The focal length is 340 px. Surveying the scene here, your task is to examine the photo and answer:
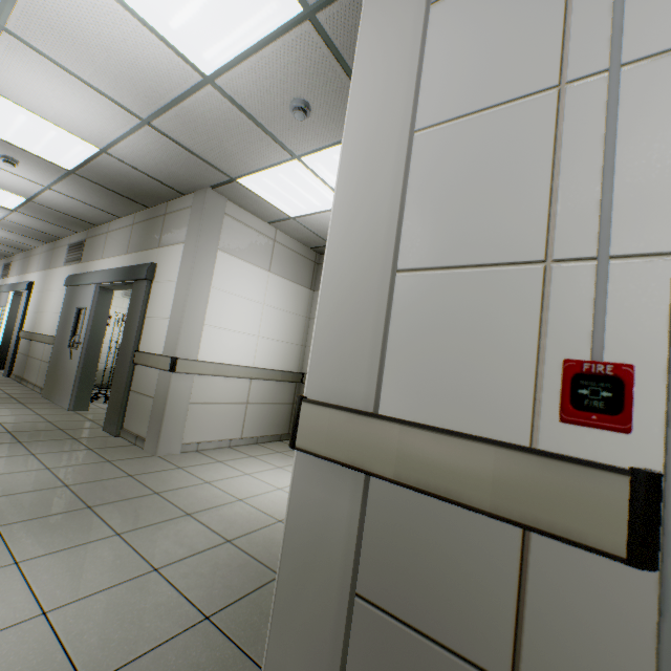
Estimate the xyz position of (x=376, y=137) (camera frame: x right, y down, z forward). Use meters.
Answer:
(0.15, -0.72, 1.22)

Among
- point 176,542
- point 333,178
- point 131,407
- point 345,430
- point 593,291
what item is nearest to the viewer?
point 593,291

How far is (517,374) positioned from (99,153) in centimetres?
483

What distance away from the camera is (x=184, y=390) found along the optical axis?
4.08 meters

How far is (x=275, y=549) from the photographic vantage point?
229cm

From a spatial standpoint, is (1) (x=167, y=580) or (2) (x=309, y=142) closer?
(1) (x=167, y=580)

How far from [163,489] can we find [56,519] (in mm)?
818

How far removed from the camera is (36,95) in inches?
118

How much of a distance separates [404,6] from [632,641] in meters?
1.95

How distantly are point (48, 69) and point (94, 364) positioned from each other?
4395mm

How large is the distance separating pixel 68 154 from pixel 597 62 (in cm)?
504

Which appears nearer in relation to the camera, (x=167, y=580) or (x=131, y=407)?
(x=167, y=580)

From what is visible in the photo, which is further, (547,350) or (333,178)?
(333,178)

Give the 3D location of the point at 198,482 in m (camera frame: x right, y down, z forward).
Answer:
(-1.33, 1.43, 3.26)

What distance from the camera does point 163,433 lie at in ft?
12.8

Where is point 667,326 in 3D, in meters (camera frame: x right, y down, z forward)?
(0.70, -0.02, 0.71)

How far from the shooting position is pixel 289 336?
5.56 metres

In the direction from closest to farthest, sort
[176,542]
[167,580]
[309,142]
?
[167,580]
[176,542]
[309,142]

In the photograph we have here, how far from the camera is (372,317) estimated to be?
110cm

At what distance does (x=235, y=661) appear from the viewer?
1407 millimetres

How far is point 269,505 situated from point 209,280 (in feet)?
9.07

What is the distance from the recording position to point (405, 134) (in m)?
1.15

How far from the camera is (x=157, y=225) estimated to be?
487 cm
